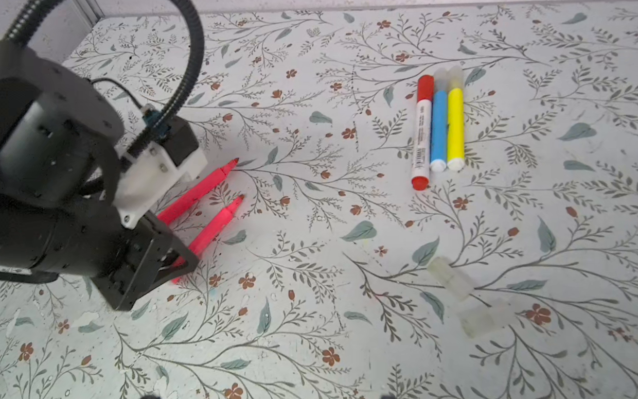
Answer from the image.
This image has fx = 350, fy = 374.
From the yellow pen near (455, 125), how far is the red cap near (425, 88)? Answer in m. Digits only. 0.062
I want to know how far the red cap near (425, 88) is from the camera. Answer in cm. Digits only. 42.1
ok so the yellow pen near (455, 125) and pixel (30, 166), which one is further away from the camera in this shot yellow pen near (455, 125)
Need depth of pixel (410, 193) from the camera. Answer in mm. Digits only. 365
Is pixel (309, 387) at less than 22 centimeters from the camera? no
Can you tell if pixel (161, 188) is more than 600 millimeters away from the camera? no
